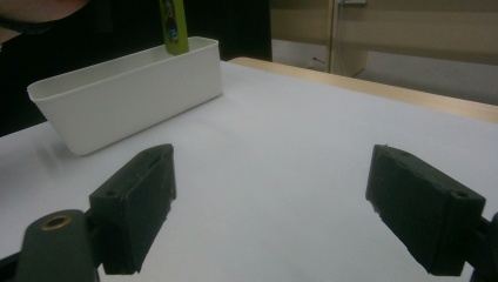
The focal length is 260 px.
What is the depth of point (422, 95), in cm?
42.9
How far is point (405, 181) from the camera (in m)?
0.08
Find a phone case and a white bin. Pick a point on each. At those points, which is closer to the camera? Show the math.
Phone case: pixel (174, 27), depth ≈ 39.6 cm
White bin: pixel (128, 88), depth ≈ 35.8 cm
Compare the depths: 35.8 < 39.6
Answer: white bin
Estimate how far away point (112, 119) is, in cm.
36.0
